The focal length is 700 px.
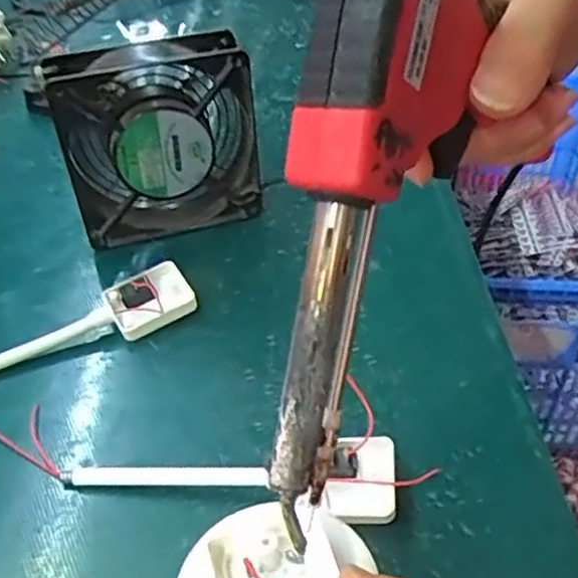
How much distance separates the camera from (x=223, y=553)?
23.0cm

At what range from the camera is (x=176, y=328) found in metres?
0.412

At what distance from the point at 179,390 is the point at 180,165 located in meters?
0.154

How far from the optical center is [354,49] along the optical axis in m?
0.183

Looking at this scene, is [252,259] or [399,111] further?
[252,259]

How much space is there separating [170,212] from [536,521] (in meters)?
0.314

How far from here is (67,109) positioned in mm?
409

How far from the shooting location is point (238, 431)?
1.160 feet

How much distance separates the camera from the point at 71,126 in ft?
1.383

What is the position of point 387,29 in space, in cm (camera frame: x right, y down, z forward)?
(2.6, -6.7, 18.1)

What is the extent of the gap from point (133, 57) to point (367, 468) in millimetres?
278

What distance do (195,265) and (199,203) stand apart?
0.175 ft

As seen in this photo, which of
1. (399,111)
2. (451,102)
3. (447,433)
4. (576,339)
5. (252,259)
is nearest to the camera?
(399,111)

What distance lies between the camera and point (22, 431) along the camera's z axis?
1.181ft

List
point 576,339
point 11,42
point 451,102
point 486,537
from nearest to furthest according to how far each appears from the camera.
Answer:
1. point 451,102
2. point 486,537
3. point 11,42
4. point 576,339

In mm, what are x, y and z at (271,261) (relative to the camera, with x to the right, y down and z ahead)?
(-11, -18, 457)

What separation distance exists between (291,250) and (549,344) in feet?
2.010

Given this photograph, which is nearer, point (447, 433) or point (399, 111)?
point (399, 111)

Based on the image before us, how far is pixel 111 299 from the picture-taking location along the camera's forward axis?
418 millimetres

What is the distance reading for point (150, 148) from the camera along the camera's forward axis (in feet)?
1.434

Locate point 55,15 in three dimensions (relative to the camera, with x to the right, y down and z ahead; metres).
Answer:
(-0.195, -0.228, 0.592)

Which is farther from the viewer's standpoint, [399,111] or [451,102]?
[451,102]

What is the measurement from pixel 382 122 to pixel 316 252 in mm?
41
